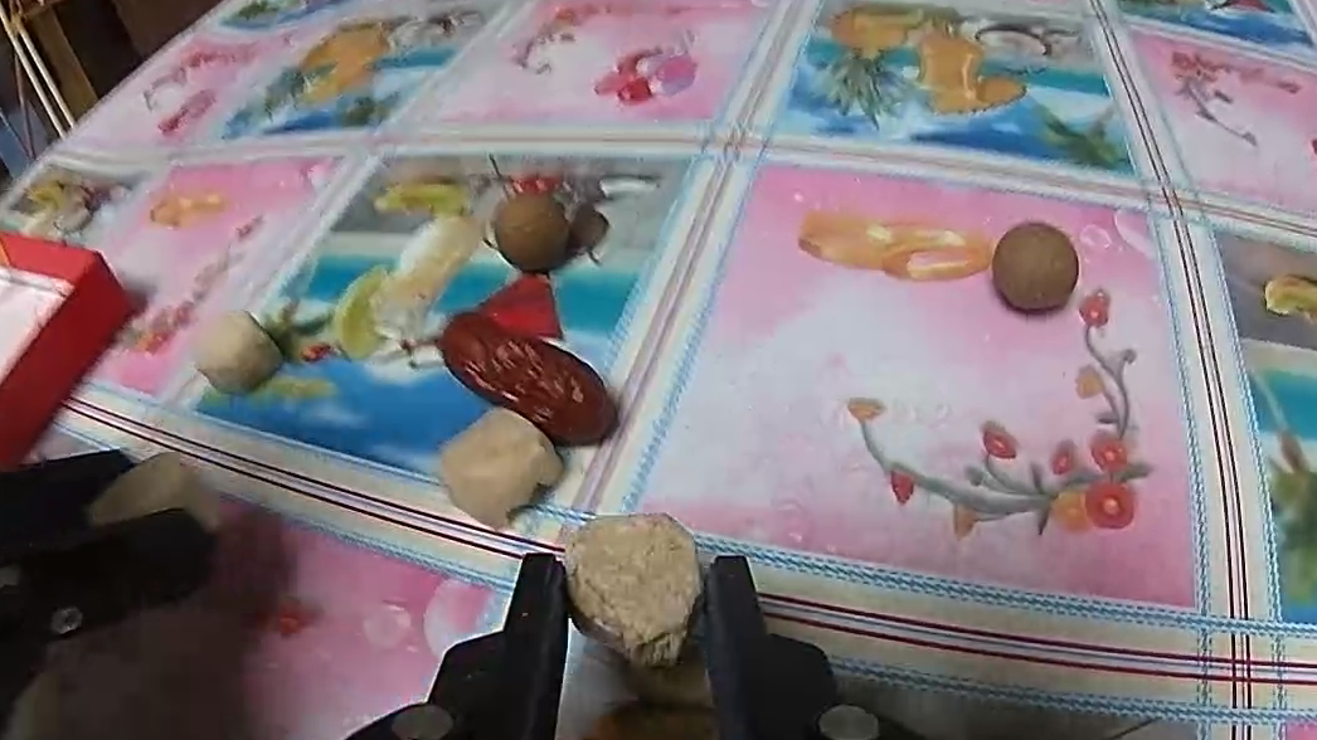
> Which way along the image's horizontal axis does the red-rimmed white box at <24, 312> need to go to meet the brown nut-like fruit at <549, 385>? Reply with left or right. Return JSON.
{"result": "right"}
> From where the camera sits, is the brown nut-like fruit at <549, 385> farther or closer than the red-rimmed white box at <24, 312>? Return JSON.
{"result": "closer"}
> Quick one: the brown nut-like fruit at <549, 385> wider than 0.041 m? Return JSON.
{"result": false}
